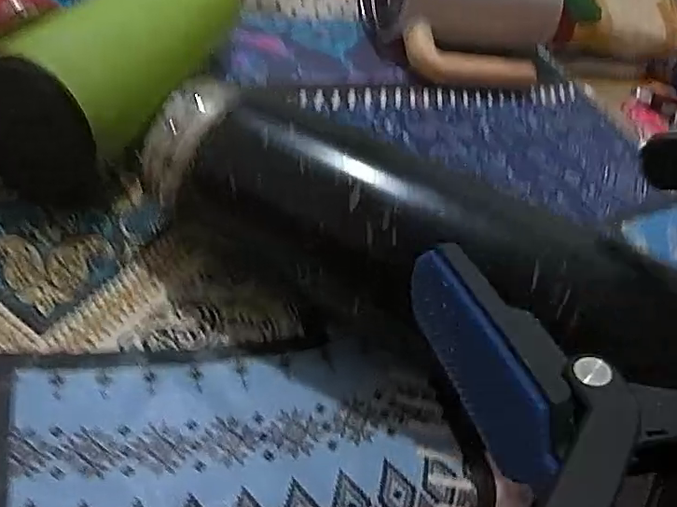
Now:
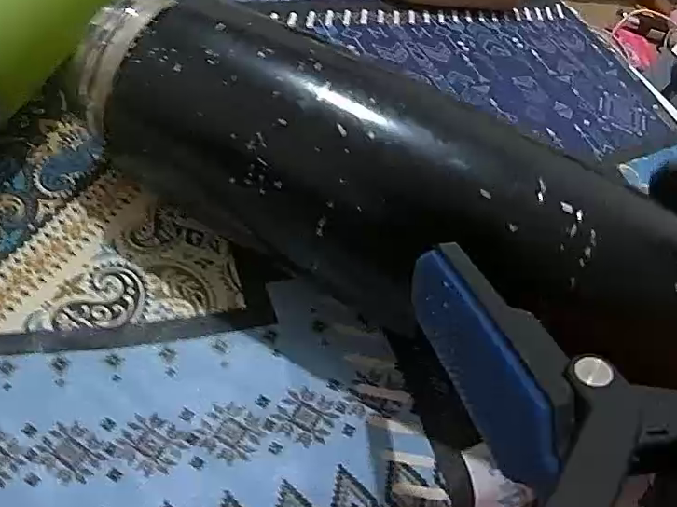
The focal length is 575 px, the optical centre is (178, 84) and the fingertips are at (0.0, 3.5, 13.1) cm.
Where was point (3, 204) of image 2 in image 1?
[93, 245]
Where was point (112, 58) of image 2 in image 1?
[191, 137]
